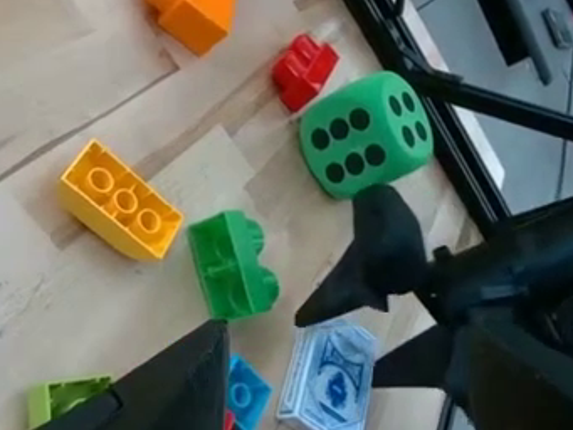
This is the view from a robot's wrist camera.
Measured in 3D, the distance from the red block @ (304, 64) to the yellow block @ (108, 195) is 8.8 in.
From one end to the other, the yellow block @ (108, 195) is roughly 2.4 in.
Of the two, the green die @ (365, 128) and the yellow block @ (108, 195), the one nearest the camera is the yellow block.
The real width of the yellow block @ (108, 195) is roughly 1.4 in.
